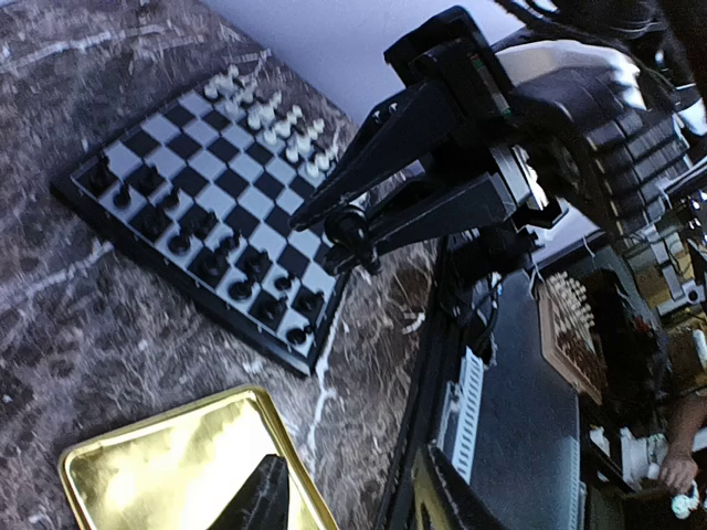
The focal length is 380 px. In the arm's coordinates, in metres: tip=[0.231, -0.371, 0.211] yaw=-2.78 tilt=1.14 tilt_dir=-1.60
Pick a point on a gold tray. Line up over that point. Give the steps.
Gold tray: at (170, 469)
Where the gripper would land: (172, 466)
Gap right in the picture: about -0.001 m
Gap up in the picture: about -0.003 m
Picture right, in the arm's axes = (cos(yaw), sin(yaw)) = (cos(-2.78), sin(-2.78)) = (-0.935, -0.354)
Picture up, in the arm's axes = (-sin(yaw), cos(yaw)) = (0.354, -0.935)
Move = gap right * picture right + gap up * picture up = -0.001 * (-0.935, -0.354) + (-0.003) * (0.354, -0.935) = (0.000, 0.003) m
New position = tip + move = (0.231, -0.371) + (0.000, 0.003) = (0.231, -0.368) m
Distance to move = sqrt(0.000^2 + 0.003^2) = 0.003 m
Lined up before moving (within 0.02 m)? 0.003 < 0.02, so yes
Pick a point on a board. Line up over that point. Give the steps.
Board: at (194, 190)
Where the gripper would land: (172, 466)
Gap right in the picture: about -0.029 m (measured in the arm's xy plane; from this camera angle, the point appears right of the landing spot)
Gap up in the picture: about 0.234 m
Picture right, in the arm's axes = (cos(yaw), sin(yaw)) = (cos(-2.78), sin(-2.78)) = (-0.935, -0.354)
Picture up, in the arm's axes = (-sin(yaw), cos(yaw)) = (0.354, -0.935)
Move = gap right * picture right + gap up * picture up = -0.029 * (-0.935, -0.354) + 0.234 * (0.354, -0.935) = (0.110, -0.209) m
New position = tip + move = (0.231, -0.371) + (0.110, -0.209) = (0.341, -0.580) m
Distance to move = sqrt(0.110^2 + (-0.209)^2) = 0.236 m
Lined up before moving (within 0.02 m)? 0.236 >= 0.02, so no
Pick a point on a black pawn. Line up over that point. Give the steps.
Black pawn: at (122, 199)
Where the gripper would land: (172, 466)
Gap right in the picture: about -0.088 m
Gap up in the picture: about 0.194 m
Picture right, in the arm's axes = (cos(yaw), sin(yaw)) = (cos(-2.78), sin(-2.78)) = (-0.935, -0.354)
Picture up, in the arm's axes = (-sin(yaw), cos(yaw)) = (0.354, -0.935)
Move = gap right * picture right + gap up * picture up = -0.088 * (-0.935, -0.354) + 0.194 * (0.354, -0.935) = (0.151, -0.150) m
New position = tip + move = (0.231, -0.371) + (0.151, -0.150) = (0.382, -0.521) m
Distance to move = sqrt(0.151^2 + (-0.150)^2) = 0.213 m
Lined up before moving (within 0.02 m)? 0.213 >= 0.02, so no
